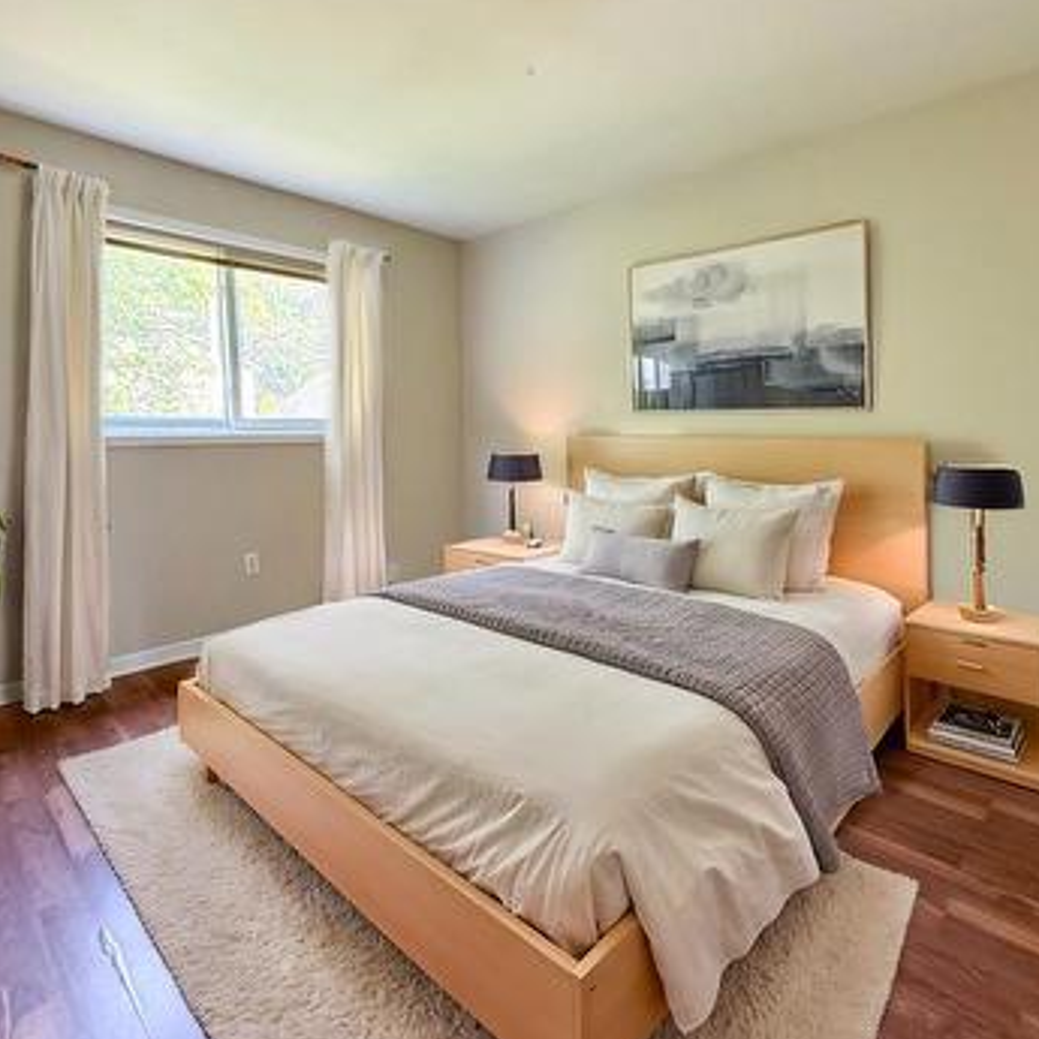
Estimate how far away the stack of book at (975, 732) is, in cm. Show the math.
Edges: (931, 721), (1023, 747)
Actual size ≈ 35.4 cm
Size in pixels = √((1023 − 931)² + (747 − 721)²) = 96 px
Focal length ≈ 660 px
Distance = focal length × actual size ÷ size in pixels = 660 × 35.4 ÷ 96 = 243.4 cm
